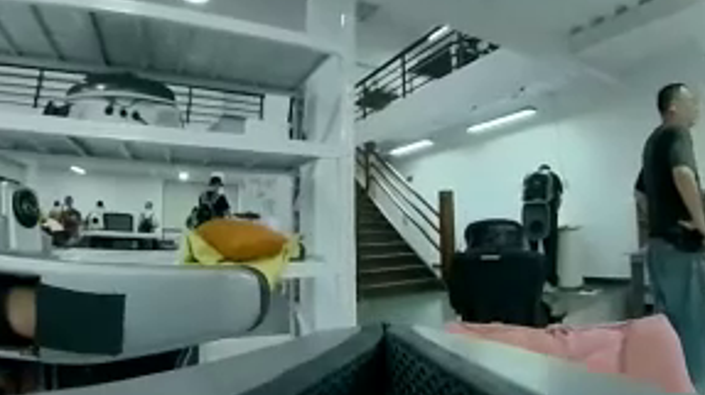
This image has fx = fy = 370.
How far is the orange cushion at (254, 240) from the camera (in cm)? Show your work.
True size ≈ 25.1 cm
Opposite edges: (207, 240), (286, 240)
Apparent size = 286 - 207 = 79 px
Depth = focal length × true size / apparent size = 370 × 25.1 / 79 = 117.6 cm
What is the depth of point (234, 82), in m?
1.738
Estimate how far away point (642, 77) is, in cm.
367.7
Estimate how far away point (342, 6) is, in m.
2.059
